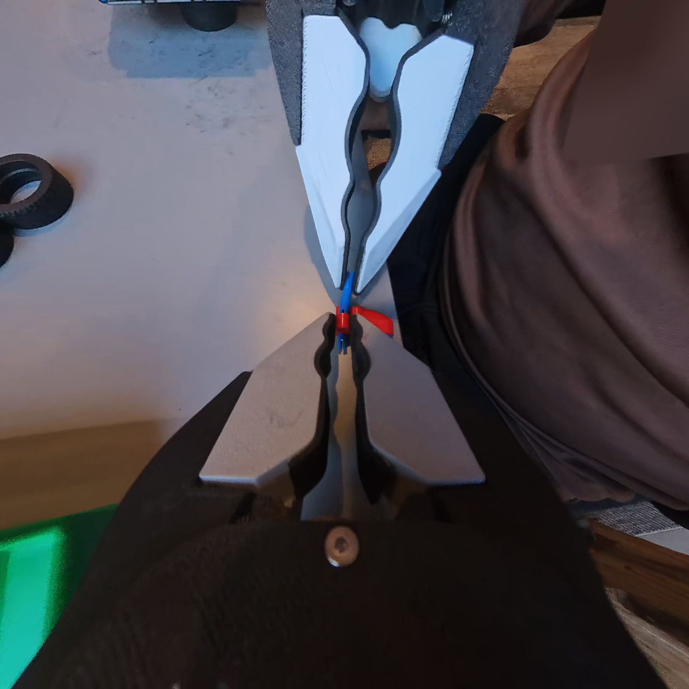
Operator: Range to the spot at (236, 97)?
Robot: approximately 8.1 inches
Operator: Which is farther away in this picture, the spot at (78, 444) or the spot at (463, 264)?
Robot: the spot at (463, 264)
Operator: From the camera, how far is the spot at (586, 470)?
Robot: approximately 9.2 inches
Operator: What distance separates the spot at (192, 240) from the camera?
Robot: approximately 6.8 inches
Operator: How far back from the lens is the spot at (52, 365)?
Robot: approximately 5.9 inches
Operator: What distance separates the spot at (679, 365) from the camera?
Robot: approximately 5.1 inches
